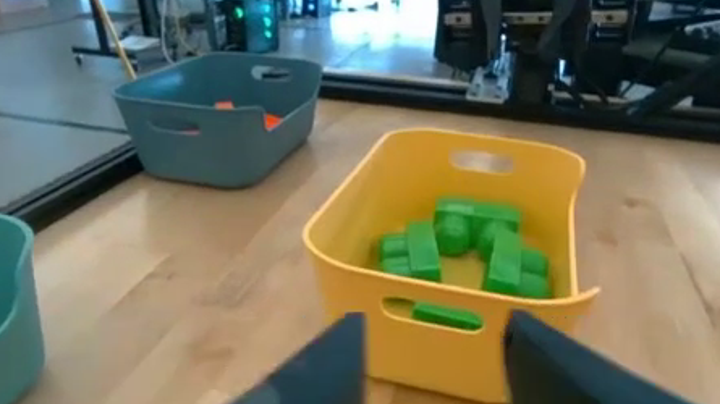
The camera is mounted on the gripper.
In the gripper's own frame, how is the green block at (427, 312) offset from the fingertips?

right 9 millimetres; down 61 millimetres; forward 136 millimetres

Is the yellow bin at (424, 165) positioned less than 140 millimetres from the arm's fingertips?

no

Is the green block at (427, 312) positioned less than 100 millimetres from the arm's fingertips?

no

